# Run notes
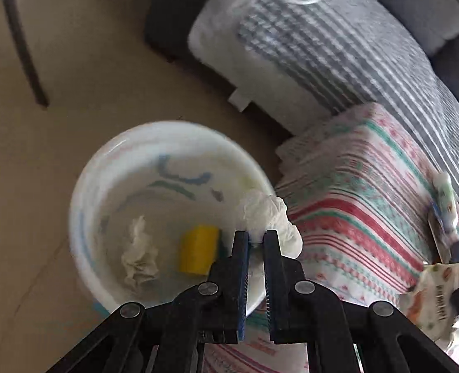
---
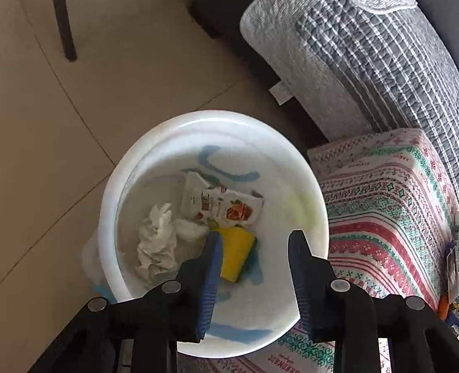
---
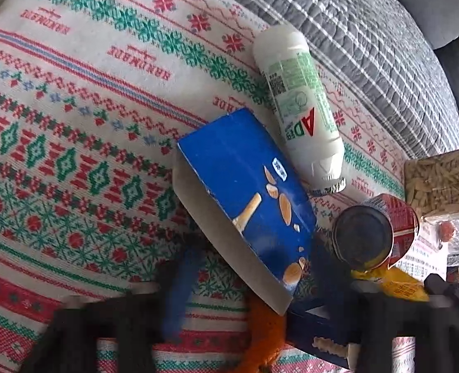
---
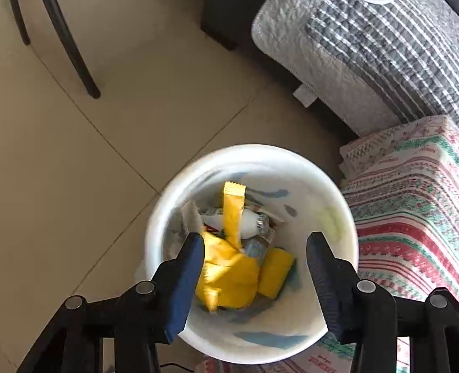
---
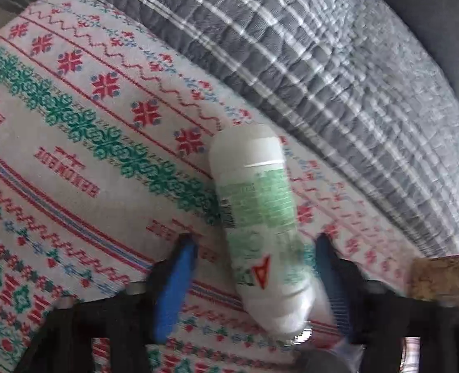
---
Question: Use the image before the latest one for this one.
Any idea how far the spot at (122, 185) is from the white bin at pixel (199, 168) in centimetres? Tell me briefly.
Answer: I get 35.7 cm.

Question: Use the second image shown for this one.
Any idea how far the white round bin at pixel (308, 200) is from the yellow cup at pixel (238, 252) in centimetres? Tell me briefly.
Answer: My estimate is 10.7 cm.

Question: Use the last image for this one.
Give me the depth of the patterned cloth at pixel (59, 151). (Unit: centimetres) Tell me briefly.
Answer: Roughly 10.9 cm from the viewpoint.

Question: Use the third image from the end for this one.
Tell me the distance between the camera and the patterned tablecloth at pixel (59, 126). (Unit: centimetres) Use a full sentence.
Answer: The camera is 10.2 cm from the patterned tablecloth at pixel (59, 126).

